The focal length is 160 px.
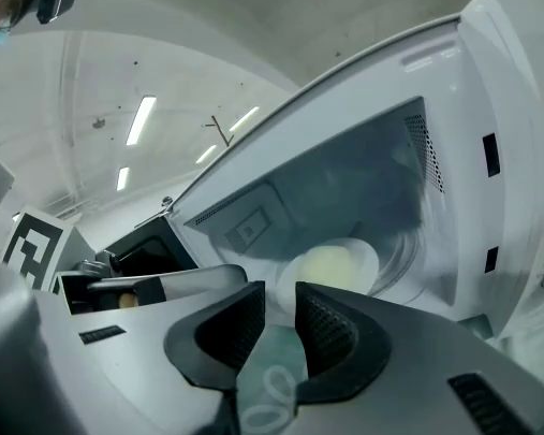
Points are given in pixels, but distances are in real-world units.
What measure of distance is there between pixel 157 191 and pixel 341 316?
17.888ft

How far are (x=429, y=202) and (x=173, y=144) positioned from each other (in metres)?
4.74

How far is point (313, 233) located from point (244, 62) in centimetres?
188.8

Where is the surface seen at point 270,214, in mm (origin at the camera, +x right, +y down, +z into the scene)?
(-3, -8, 412)

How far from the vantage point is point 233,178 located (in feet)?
0.43

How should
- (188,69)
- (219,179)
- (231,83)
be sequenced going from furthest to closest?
1. (231,83)
2. (188,69)
3. (219,179)

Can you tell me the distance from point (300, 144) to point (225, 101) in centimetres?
434.7

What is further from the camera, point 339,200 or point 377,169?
point 339,200

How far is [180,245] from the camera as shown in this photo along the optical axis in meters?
0.22

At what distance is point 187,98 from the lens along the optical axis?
2592mm

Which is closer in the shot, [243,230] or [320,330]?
[320,330]

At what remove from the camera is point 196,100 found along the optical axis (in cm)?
278.0

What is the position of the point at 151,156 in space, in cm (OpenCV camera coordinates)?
(-305.0, -146.4, 339.9)

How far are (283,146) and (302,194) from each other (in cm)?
31.4

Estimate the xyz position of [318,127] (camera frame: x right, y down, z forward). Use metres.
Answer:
(0.026, -0.052, 0.082)

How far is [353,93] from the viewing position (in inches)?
2.52

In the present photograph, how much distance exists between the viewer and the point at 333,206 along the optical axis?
1.251ft

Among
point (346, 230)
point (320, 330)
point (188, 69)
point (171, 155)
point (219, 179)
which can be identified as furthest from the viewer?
point (171, 155)

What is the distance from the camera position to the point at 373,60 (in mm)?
50

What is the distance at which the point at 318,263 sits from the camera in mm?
213

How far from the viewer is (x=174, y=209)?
0.684ft

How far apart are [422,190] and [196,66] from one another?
3.56 m
